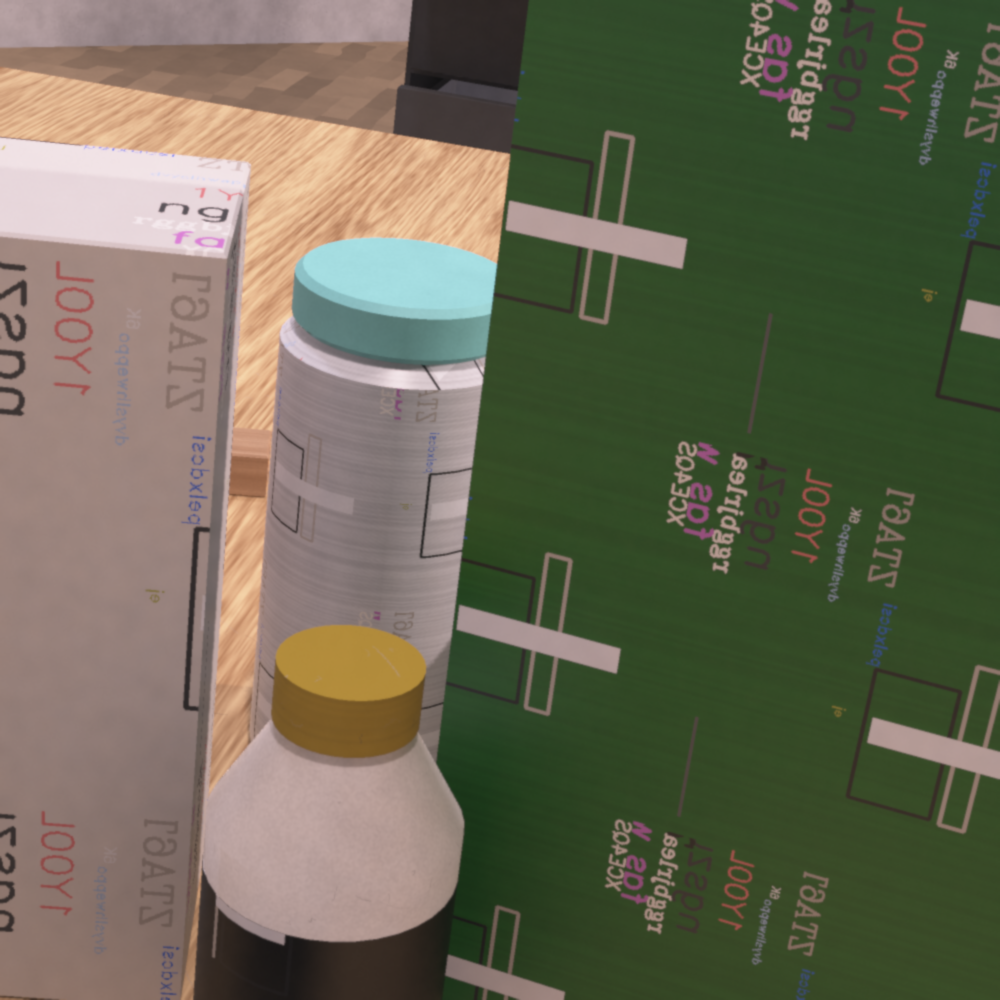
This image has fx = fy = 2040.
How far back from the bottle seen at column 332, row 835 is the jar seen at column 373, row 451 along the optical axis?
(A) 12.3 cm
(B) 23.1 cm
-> (A) 12.3 cm
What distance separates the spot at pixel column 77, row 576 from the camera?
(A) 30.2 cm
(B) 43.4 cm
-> (B) 43.4 cm
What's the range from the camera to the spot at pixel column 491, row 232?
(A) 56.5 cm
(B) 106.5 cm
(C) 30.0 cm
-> (B) 106.5 cm
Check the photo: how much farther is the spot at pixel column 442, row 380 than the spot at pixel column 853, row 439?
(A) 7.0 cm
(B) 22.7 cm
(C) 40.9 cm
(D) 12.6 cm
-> (D) 12.6 cm
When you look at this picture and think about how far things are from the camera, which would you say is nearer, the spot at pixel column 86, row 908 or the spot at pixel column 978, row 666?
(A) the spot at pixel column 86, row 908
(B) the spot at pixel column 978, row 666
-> (B) the spot at pixel column 978, row 666
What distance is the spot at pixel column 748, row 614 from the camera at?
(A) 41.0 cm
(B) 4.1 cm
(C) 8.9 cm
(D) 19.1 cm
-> (A) 41.0 cm
